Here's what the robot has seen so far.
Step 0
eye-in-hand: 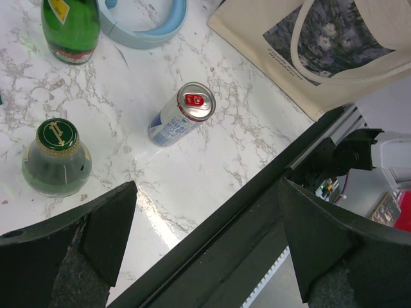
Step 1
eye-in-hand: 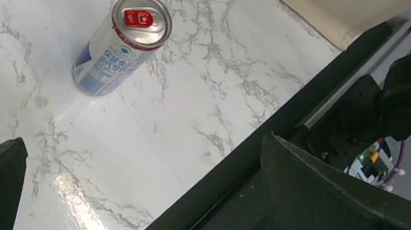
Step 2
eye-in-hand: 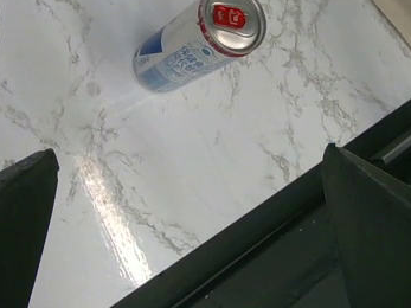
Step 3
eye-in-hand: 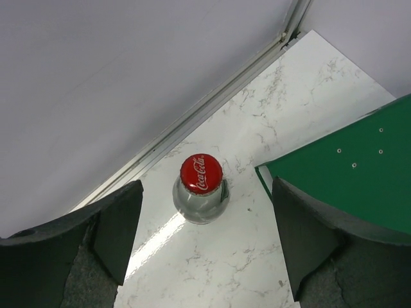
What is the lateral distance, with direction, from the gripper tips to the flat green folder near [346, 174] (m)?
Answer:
0.219 m to the right.
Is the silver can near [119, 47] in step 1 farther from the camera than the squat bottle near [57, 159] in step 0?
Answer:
Yes.
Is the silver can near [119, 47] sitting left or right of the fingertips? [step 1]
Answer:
Left.
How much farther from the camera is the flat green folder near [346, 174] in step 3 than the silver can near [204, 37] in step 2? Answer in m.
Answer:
0.081 m.
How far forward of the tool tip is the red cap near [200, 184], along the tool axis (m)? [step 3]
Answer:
0.005 m.
